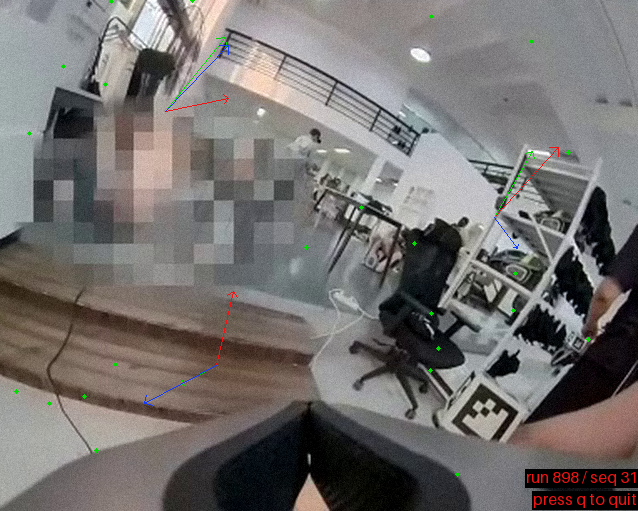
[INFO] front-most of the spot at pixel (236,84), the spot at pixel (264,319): the spot at pixel (264,319)
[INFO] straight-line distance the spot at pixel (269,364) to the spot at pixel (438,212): 5.38 meters
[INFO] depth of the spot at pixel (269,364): 1.16 meters
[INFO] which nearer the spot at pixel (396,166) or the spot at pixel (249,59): the spot at pixel (249,59)
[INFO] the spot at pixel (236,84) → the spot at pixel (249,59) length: 0.68 meters
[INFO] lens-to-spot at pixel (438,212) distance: 5.41 meters
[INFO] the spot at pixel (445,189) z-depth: 5.44 meters
